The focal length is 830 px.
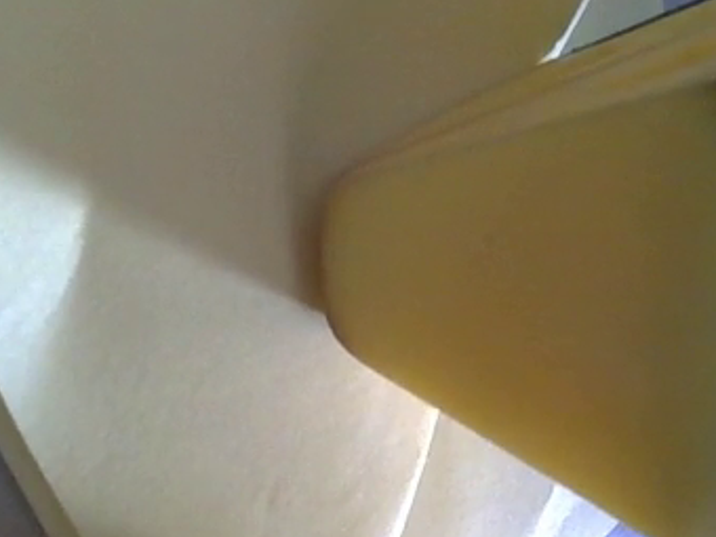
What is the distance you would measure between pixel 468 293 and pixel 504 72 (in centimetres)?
3.9

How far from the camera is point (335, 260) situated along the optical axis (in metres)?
0.077

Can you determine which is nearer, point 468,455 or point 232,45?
point 232,45

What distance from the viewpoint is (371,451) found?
8.8 centimetres

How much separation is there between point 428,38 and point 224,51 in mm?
24

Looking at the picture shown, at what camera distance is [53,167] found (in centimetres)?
6.3

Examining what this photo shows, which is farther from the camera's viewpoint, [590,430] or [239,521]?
[239,521]

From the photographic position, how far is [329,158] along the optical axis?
79 millimetres

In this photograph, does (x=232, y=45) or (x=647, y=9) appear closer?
(x=232, y=45)

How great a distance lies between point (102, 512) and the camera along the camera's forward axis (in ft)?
0.222

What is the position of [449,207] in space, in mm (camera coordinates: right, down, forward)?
(7, -5, 64)

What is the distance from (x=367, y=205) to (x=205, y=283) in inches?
0.61

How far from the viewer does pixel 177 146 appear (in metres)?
0.069

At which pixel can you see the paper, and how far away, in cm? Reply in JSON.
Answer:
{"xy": [182, 279], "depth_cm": 7.1}

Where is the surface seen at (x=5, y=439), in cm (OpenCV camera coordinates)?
(-2.7, 1.3, 6.2)

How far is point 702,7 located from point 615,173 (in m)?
0.036

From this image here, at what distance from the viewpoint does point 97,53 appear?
6.4 cm

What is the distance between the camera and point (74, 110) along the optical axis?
0.208 ft
